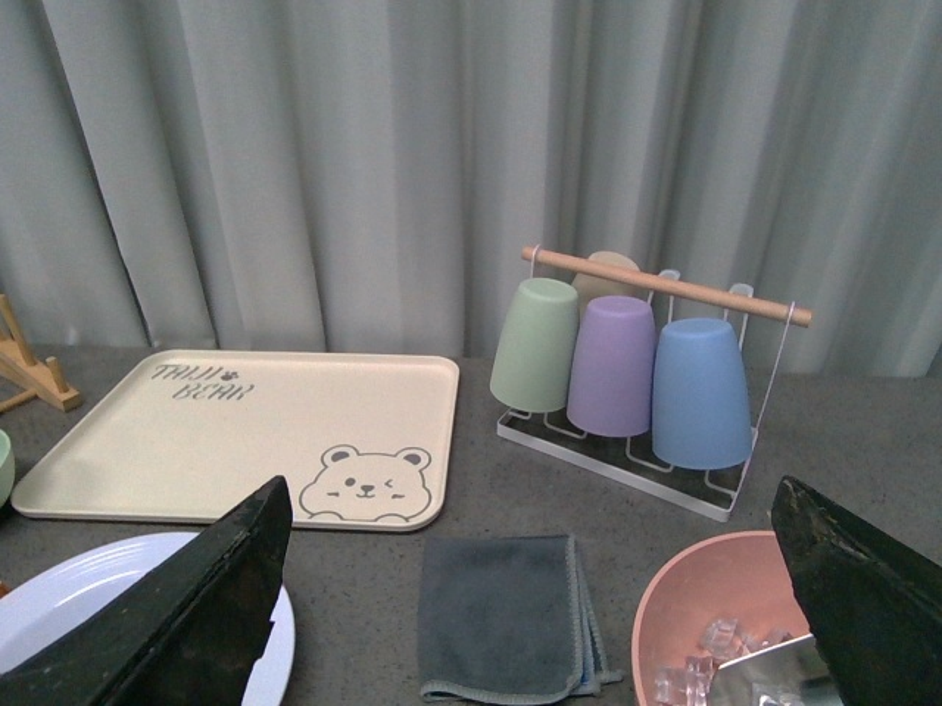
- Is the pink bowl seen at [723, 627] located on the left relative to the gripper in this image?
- No.
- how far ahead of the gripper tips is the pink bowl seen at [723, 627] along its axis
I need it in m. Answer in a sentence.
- The approach depth from the fingertips to the pink bowl seen at [723, 627] is about 0.160 m.
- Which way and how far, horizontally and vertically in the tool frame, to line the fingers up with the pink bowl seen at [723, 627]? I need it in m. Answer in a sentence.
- It's 0.151 m right and 0.262 m down in the gripper's frame.
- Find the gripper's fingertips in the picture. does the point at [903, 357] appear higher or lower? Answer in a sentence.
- In the picture, the point at [903, 357] appears higher than the gripper's fingertips.
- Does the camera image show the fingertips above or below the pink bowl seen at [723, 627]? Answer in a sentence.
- The fingertips appear above the pink bowl seen at [723, 627] in the camera image.
